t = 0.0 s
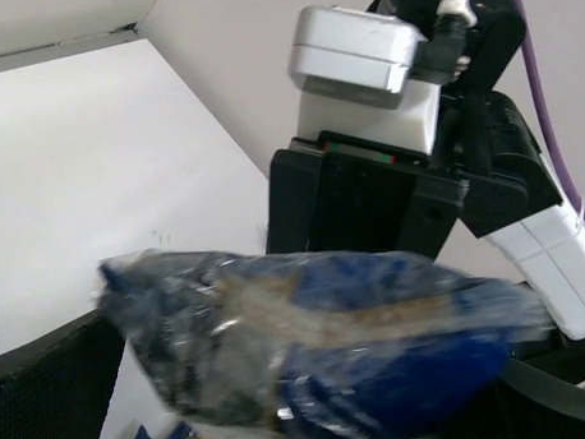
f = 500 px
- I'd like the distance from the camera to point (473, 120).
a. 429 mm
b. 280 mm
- b
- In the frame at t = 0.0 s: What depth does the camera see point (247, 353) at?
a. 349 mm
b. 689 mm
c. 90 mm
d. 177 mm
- c
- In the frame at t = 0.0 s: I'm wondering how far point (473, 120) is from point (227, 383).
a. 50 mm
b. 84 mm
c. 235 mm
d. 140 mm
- c
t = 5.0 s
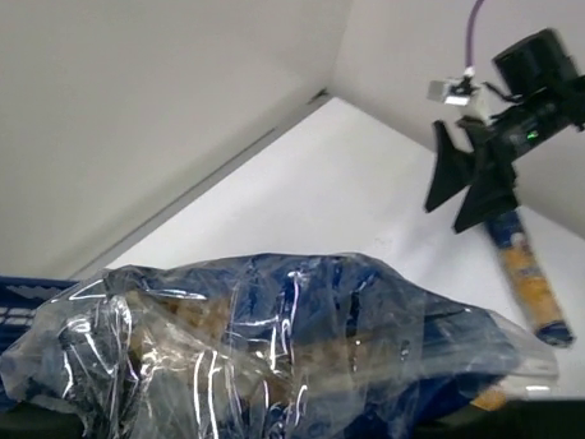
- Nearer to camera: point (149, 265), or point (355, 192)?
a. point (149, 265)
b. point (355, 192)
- a
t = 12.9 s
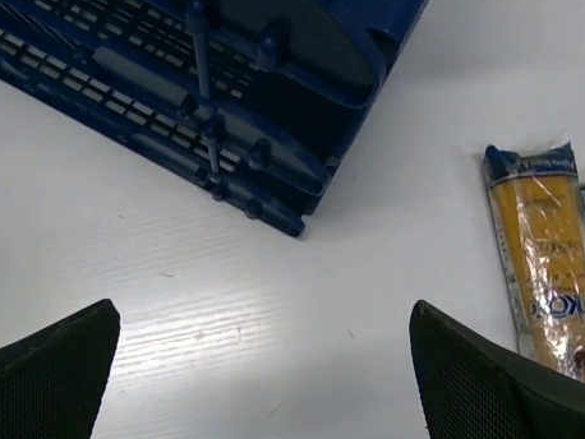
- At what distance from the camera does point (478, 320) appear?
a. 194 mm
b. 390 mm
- b
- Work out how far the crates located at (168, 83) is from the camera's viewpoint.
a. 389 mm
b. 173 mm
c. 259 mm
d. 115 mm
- c
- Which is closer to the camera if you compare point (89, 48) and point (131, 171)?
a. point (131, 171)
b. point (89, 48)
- b
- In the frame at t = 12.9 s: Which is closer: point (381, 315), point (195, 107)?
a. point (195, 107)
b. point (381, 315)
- a
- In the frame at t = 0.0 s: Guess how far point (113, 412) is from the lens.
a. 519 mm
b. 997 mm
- a
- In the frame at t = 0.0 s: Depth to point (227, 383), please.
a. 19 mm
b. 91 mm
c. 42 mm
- b
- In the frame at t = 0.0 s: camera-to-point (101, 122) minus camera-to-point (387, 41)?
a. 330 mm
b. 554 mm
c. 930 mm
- b
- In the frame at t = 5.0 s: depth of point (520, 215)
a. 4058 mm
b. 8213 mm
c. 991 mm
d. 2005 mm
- c
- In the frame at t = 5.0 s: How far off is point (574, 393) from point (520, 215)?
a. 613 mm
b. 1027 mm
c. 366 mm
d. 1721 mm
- c
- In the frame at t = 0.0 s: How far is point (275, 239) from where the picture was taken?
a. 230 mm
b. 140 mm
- a
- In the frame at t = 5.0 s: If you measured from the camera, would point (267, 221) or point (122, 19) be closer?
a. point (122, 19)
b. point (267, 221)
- a
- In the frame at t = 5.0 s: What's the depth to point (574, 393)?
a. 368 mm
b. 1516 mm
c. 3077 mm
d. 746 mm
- d
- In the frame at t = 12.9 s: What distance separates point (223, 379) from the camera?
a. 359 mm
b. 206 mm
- a
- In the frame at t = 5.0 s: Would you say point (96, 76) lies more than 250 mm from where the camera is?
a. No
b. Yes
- b
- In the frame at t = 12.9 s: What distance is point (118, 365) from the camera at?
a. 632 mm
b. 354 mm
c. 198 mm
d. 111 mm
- b
